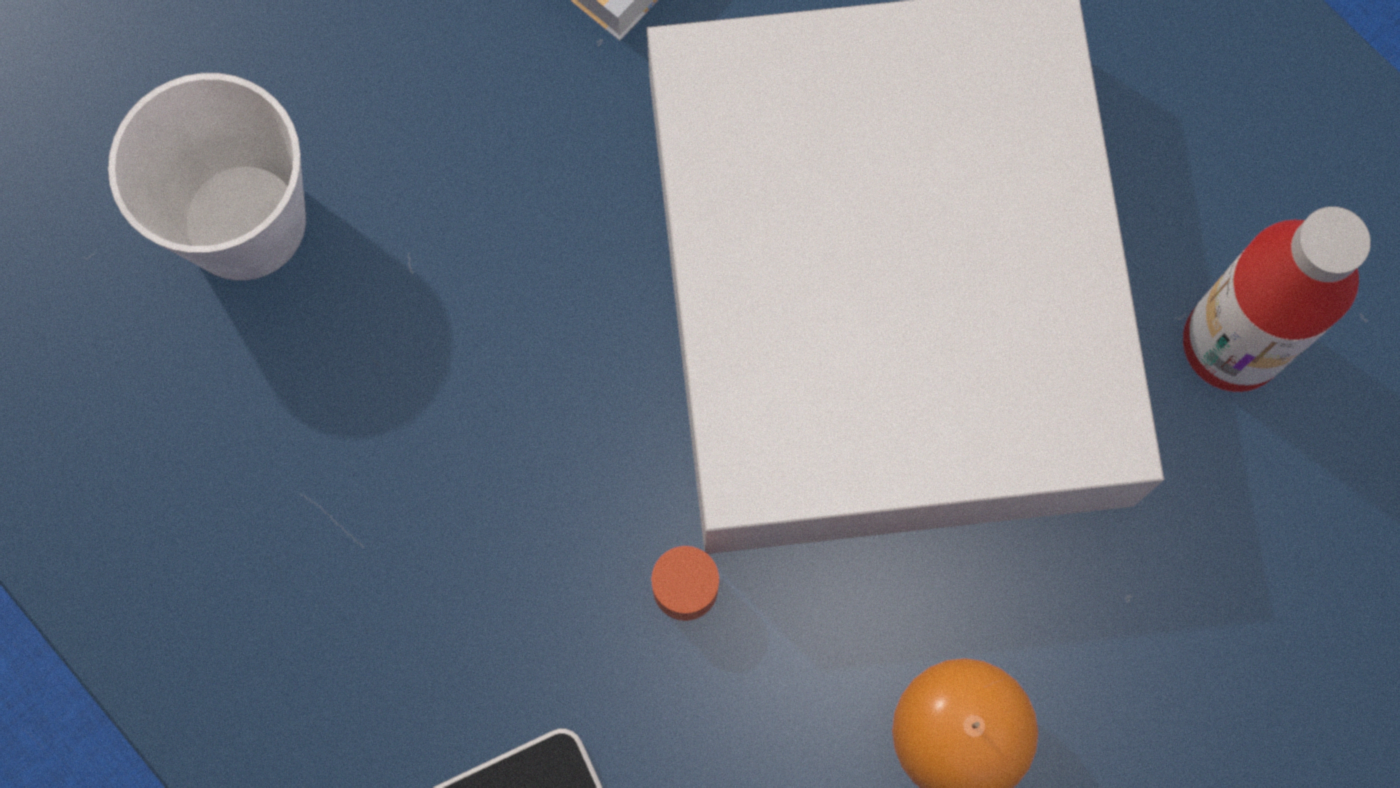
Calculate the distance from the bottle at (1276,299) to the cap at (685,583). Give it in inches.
Roughly 11.9 inches.

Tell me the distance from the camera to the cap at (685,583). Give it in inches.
Roughly 37.0 inches.

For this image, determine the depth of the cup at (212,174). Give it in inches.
Roughly 39.9 inches.

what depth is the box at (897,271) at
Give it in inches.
Roughly 37.0 inches.

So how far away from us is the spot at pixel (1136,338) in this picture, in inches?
Roughly 36.7 inches.

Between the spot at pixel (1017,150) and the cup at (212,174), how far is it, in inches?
Roughly 16.2 inches.

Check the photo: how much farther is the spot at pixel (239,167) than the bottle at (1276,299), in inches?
Roughly 5.5 inches.

